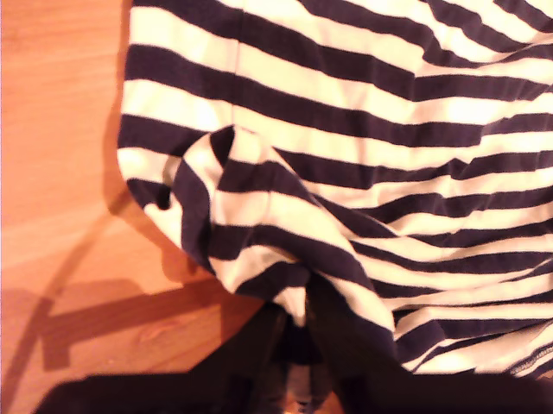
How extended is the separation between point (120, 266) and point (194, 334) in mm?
36

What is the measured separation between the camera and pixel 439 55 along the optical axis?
0.576ft

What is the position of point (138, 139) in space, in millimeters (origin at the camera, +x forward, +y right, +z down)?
(120, -45, -23)

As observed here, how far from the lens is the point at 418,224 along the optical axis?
166 millimetres

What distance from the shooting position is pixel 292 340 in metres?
0.110

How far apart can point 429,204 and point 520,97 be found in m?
0.080

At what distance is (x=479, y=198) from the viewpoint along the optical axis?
185 millimetres

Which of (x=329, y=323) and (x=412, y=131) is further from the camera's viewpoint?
(x=412, y=131)

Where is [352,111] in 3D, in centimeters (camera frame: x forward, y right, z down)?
(15.3, 2.6, -4.1)

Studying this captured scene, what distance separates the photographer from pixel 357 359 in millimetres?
83

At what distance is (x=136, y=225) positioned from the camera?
5.02 inches

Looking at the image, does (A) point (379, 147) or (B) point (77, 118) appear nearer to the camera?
(B) point (77, 118)

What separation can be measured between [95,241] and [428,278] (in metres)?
0.132

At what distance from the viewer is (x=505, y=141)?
0.193 m

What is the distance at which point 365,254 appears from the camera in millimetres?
157

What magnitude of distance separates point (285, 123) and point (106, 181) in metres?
0.063
